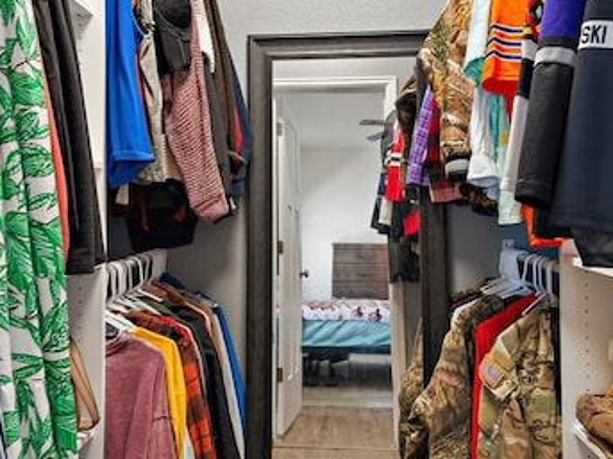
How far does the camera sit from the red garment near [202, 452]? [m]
Roughly 2.036 metres
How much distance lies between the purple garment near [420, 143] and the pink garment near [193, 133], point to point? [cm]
Roughly 62.0 centimetres
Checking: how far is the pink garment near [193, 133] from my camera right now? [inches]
Roughly 81.6 inches
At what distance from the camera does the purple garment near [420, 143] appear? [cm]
Roughly 211.1 centimetres
